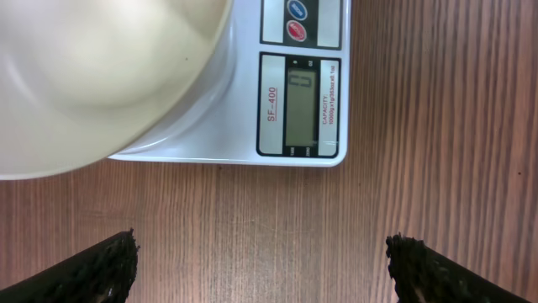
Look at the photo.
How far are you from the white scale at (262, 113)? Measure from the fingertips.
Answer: I'd put it at 10.1 cm.
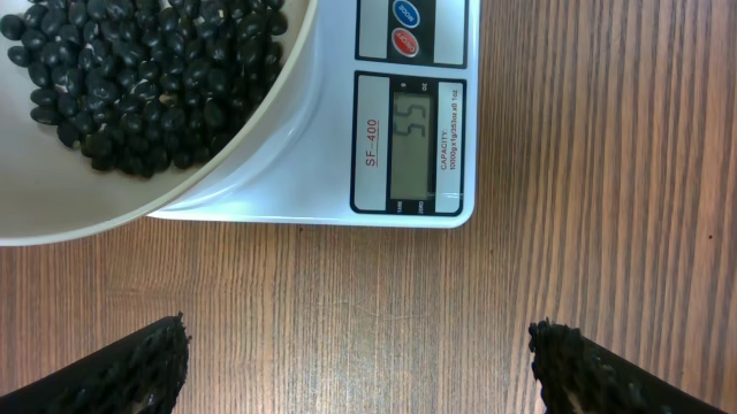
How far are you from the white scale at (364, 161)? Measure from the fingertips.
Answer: I'd put it at 10.0 cm.
